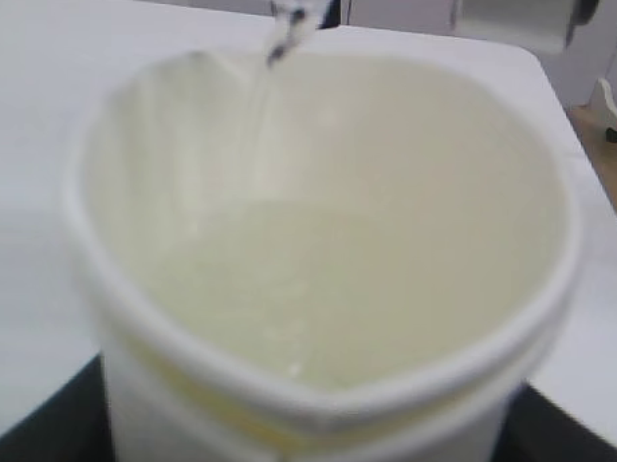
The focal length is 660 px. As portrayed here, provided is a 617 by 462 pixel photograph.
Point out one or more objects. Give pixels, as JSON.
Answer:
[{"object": "cup", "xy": [325, 310]}]

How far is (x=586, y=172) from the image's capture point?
36.7 centimetres

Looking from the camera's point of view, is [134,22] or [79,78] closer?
[79,78]

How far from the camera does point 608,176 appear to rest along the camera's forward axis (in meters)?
1.76

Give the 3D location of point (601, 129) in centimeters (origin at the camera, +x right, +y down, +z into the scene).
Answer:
(85.6, -30.0, 196.9)

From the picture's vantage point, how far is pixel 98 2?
51.1 cm

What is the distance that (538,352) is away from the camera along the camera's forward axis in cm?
24.9

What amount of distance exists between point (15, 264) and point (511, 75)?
0.35 metres

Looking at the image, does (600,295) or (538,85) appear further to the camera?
(538,85)

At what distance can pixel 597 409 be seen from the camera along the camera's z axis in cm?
23.7

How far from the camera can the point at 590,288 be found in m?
0.29

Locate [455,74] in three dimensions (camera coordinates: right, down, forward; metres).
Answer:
(0.095, -0.102, 0.428)

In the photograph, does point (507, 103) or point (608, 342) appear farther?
point (507, 103)

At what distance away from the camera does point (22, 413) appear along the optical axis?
213 mm

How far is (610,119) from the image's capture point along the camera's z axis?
195.9 cm

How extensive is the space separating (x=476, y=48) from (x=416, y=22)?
4.188ft

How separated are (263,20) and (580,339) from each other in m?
0.35

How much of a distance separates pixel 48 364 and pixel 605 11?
75.82 inches
